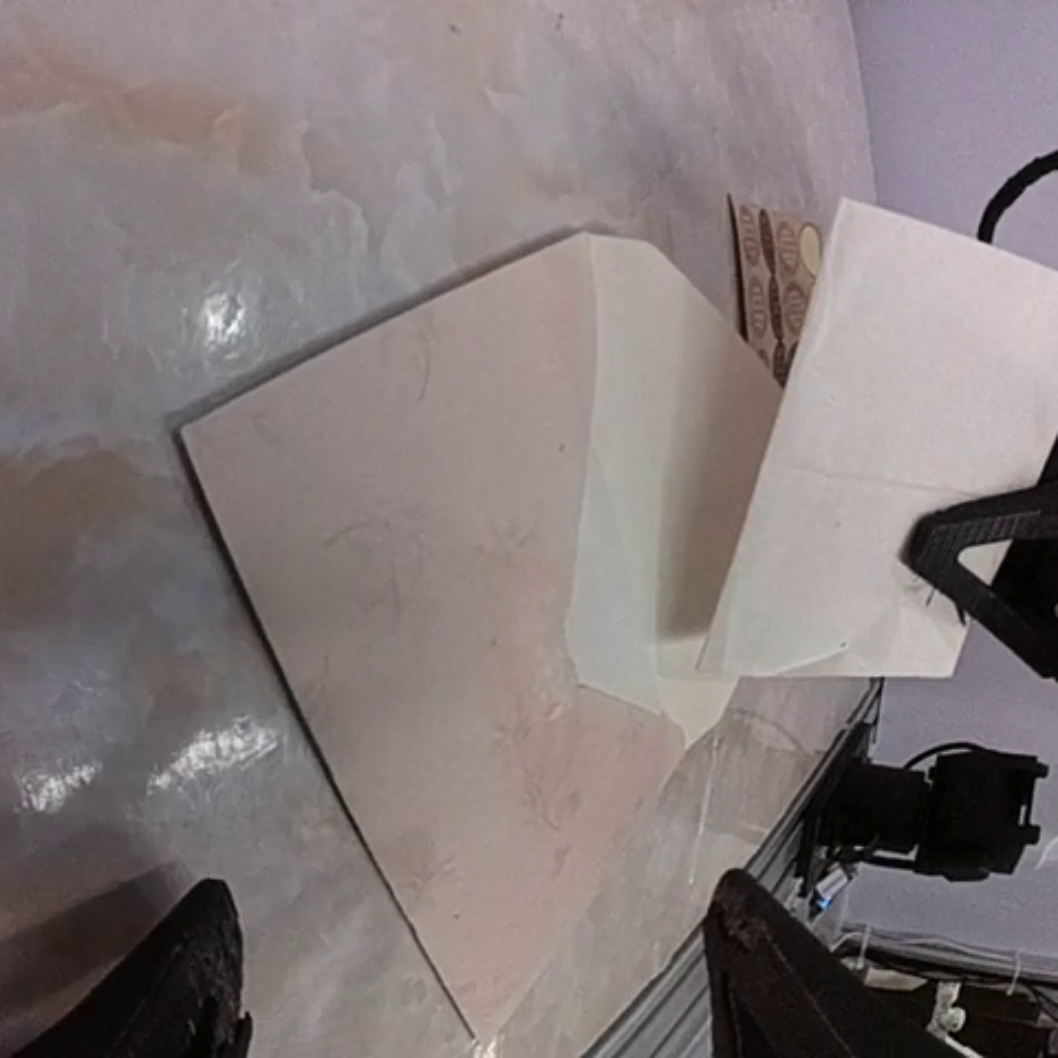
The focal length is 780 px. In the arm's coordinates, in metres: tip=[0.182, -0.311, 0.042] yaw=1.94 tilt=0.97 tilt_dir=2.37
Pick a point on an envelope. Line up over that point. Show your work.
Envelope: pixel (417, 662)
Where the gripper would land: (293, 839)
Error right in the picture ~ 0.030 m
Error up in the picture ~ 0.023 m
Picture right, in the arm's axes = (cos(yaw), sin(yaw)) = (cos(1.94), sin(1.94)) = (-0.361, 0.933)
Picture up, in the arm's axes = (-sin(yaw), cos(yaw)) = (-0.933, -0.361)
Move = error right * picture right + error up * picture up = 0.030 * (-0.361, 0.933) + 0.023 * (-0.933, -0.361) = (-0.032, 0.020) m
Target = tip + move = (0.182, -0.311) + (-0.032, 0.020) = (0.150, -0.291) m
Distance to move = sqrt((-0.032)**2 + 0.020**2) = 0.038 m
Lined up already (within 0.02 m)? 0.038 >= 0.02, so no
